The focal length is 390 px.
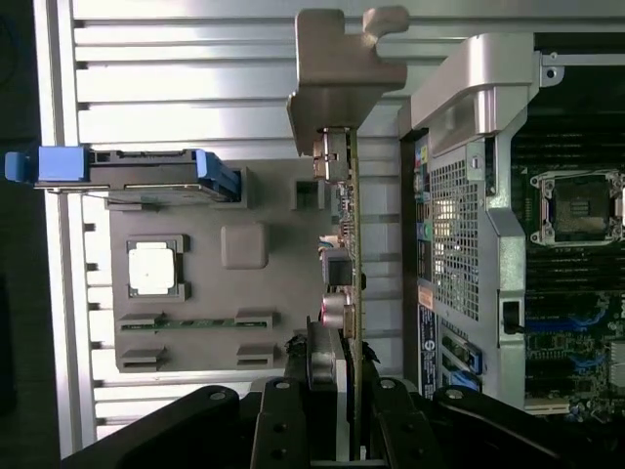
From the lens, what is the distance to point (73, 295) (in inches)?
15.12

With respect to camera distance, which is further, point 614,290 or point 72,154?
point 614,290

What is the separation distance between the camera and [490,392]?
23.9cm

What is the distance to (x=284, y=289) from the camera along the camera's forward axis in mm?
386

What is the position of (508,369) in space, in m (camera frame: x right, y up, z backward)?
(0.118, -0.079, -0.229)

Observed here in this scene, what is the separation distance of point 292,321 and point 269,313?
1.09 inches

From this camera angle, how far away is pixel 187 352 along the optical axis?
0.382 m

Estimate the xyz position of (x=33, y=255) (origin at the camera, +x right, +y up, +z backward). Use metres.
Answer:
(-0.920, -0.055, -1.258)

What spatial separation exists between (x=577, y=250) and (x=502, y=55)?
25.1cm

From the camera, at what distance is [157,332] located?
1.246ft

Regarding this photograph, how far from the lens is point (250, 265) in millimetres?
244

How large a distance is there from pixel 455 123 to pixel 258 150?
0.190 m

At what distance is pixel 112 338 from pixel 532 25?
1.746 feet

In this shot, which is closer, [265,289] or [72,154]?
[72,154]

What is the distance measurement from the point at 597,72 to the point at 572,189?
0.544 feet

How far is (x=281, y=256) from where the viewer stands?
0.384m

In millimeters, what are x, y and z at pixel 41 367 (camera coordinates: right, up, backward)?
(-904, -431, -1271)

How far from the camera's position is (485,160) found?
9.46 inches

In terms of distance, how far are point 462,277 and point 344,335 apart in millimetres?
179

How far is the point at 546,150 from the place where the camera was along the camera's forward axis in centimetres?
37.4
